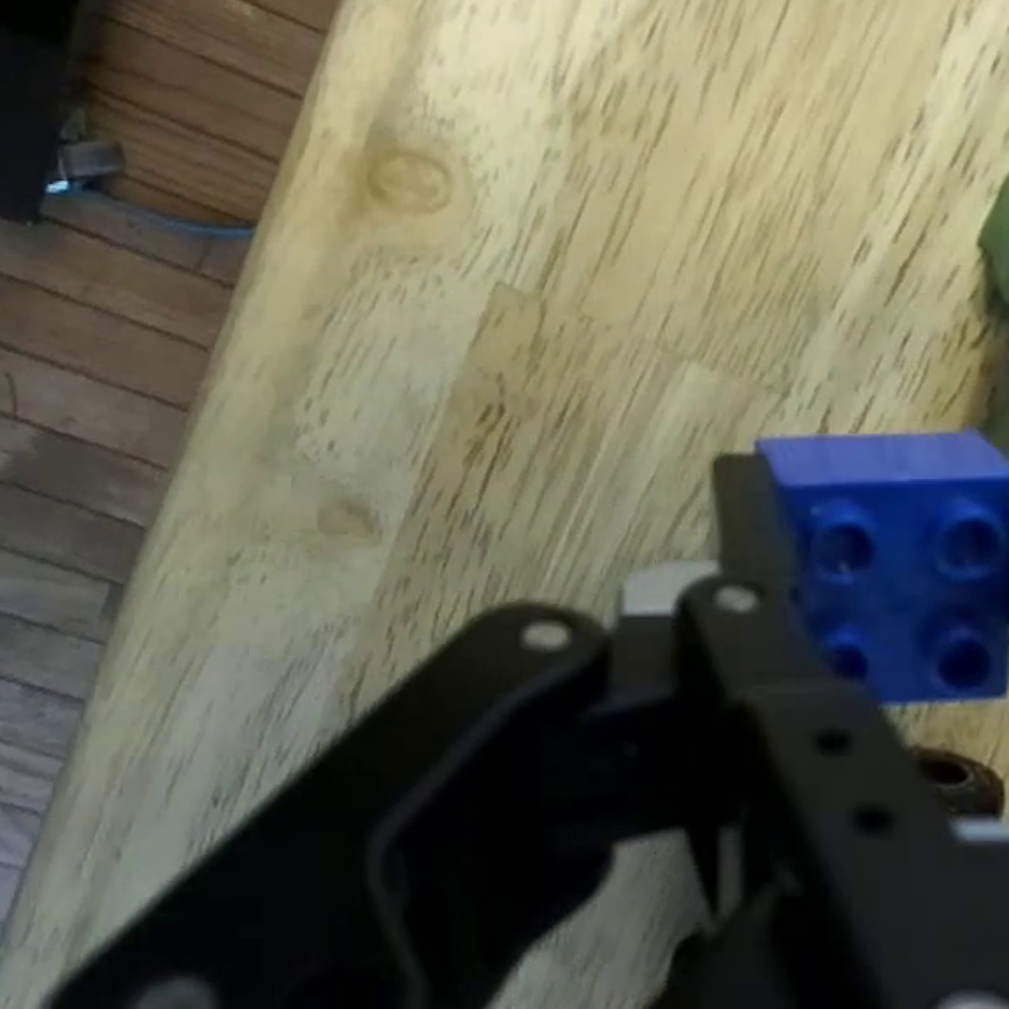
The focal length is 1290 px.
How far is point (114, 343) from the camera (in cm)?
111.1
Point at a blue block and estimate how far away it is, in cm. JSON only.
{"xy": [902, 502], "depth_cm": 16.2}
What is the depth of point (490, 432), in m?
0.258
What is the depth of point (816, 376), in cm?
26.7
